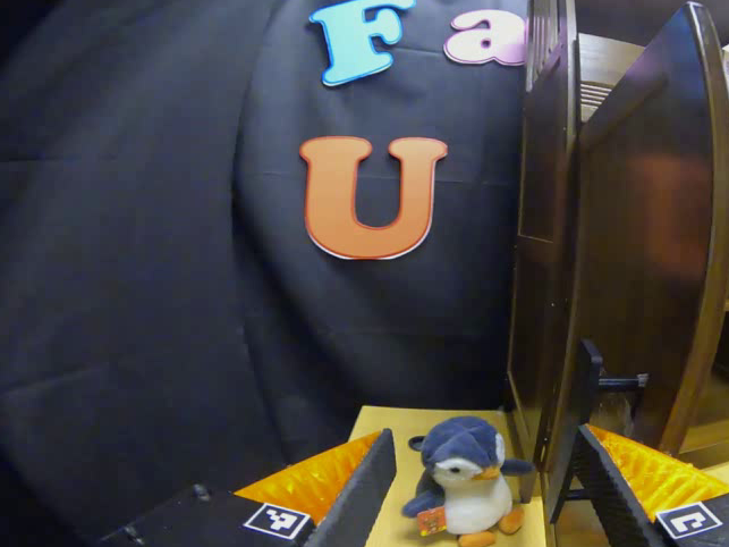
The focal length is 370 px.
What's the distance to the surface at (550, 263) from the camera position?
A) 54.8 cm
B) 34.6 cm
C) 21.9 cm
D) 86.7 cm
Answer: B
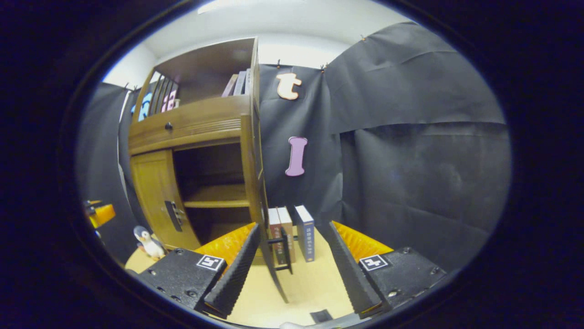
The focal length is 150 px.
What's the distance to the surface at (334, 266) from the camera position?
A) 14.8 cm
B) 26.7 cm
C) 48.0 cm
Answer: C
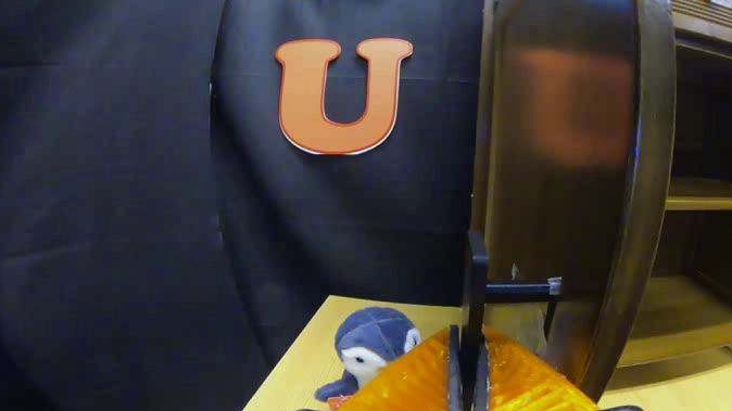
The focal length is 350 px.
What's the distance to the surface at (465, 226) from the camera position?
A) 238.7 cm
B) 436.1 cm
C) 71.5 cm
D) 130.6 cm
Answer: C
